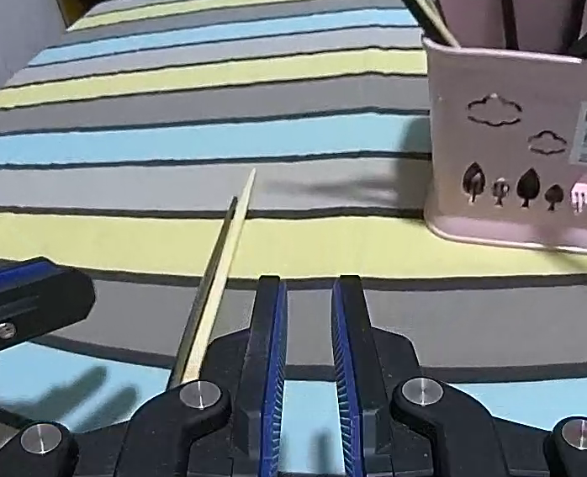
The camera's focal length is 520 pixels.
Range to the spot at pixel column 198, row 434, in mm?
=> 76mm
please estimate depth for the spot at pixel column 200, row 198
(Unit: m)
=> 0.327m
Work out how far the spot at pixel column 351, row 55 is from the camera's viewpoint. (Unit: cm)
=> 42.7cm
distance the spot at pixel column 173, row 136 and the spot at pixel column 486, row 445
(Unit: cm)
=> 35.2cm
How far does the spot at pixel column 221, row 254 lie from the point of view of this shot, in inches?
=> 11.3in
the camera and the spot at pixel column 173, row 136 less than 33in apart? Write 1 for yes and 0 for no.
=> 1
